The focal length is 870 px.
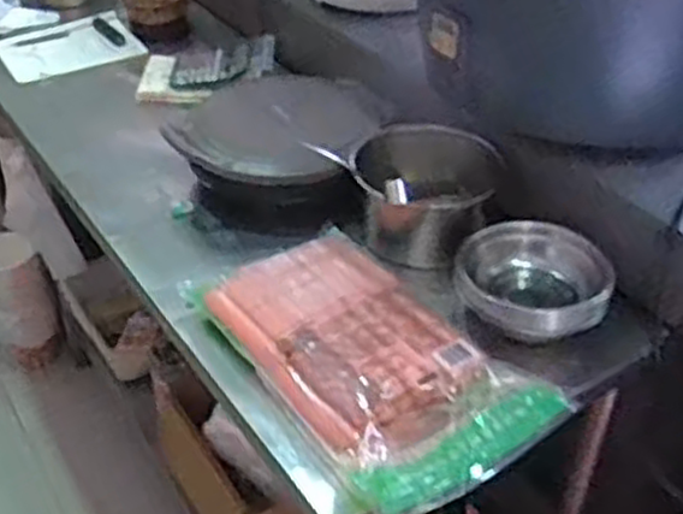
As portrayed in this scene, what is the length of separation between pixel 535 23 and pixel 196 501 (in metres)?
0.868

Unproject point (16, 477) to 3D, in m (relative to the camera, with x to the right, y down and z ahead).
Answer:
(-0.640, 0.434, 1.674)

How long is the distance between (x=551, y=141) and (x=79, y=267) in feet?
3.111

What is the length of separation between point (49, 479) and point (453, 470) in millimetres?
1091

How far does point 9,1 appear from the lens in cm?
160.4

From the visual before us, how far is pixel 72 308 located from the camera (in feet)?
5.427

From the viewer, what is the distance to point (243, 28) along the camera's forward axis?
1.540m

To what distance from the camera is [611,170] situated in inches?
40.09

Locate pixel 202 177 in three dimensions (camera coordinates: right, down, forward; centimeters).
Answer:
(-19.3, -11.0, 119.2)

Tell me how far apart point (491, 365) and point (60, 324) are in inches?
44.13

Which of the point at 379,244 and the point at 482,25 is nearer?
the point at 482,25

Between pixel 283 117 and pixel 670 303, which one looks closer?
pixel 670 303

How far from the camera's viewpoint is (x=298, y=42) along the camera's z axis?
1.463 meters

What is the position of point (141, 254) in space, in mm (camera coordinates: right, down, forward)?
(-256, -3, 1094)

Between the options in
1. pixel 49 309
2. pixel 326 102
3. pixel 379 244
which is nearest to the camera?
pixel 379 244

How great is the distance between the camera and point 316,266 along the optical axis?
3.362ft

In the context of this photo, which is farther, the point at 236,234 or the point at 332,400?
the point at 236,234

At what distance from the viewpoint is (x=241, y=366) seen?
3.035 ft

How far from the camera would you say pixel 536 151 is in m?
1.083

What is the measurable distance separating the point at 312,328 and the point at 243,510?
1.460 feet

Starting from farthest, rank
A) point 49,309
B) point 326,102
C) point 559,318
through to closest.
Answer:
point 49,309
point 326,102
point 559,318

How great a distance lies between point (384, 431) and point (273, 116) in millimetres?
507

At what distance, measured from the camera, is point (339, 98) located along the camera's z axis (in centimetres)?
125.4
